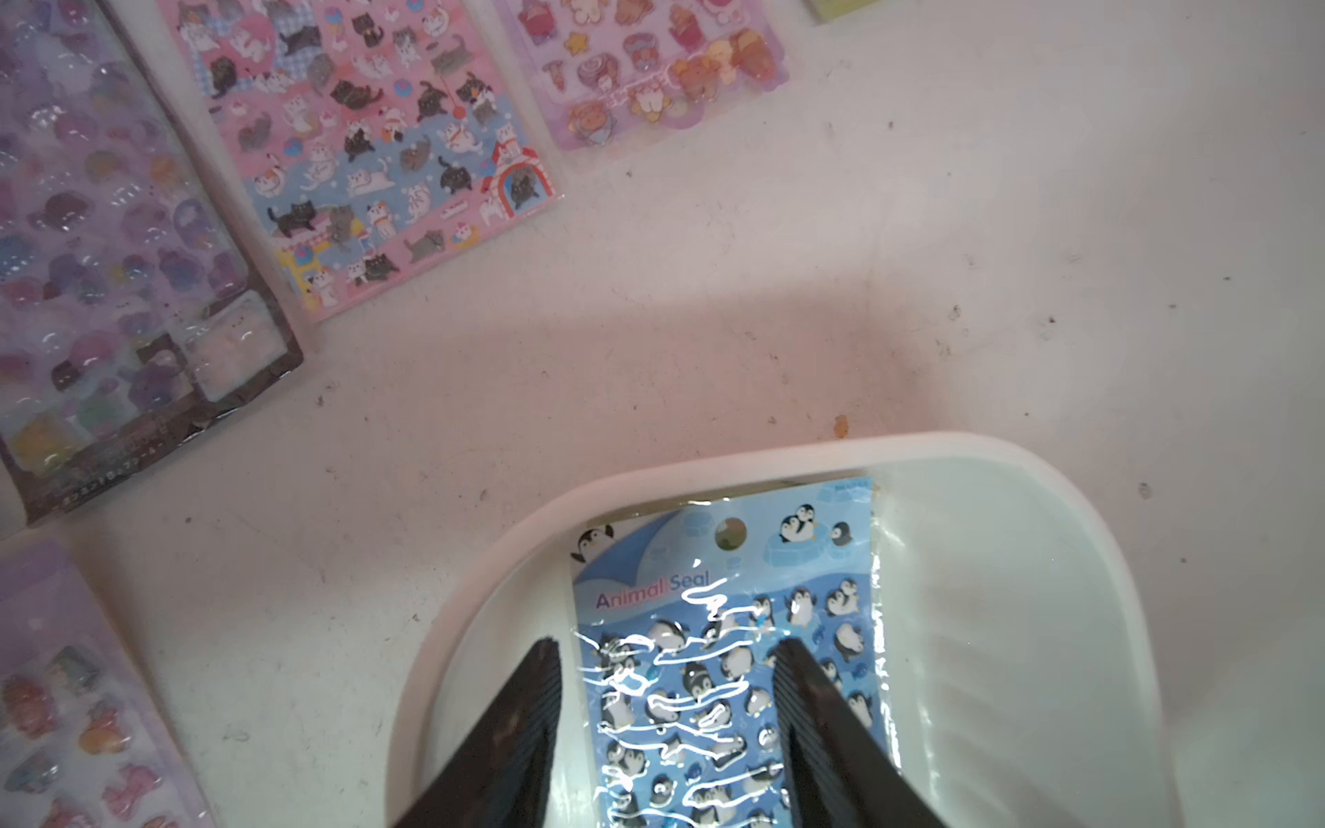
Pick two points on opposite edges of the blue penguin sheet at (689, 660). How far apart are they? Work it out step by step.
Physical span ≈ 9.7 cm
Opposite edges: (580, 668), (881, 647)
Apparent span = √((881 - 580)² + (668 - 647)²) = 302 px
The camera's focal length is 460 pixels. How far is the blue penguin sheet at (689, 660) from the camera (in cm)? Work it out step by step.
Depth = focal length × physical span / apparent span = 460 × 9.7 / 302 = 14.8 cm
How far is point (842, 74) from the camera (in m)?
0.182
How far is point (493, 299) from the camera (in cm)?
16.5
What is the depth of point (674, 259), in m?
0.171
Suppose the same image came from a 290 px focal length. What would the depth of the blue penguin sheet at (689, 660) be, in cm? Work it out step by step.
Depth = focal length × physical span / apparent span = 290 × 9.7 / 302 = 9.3 cm
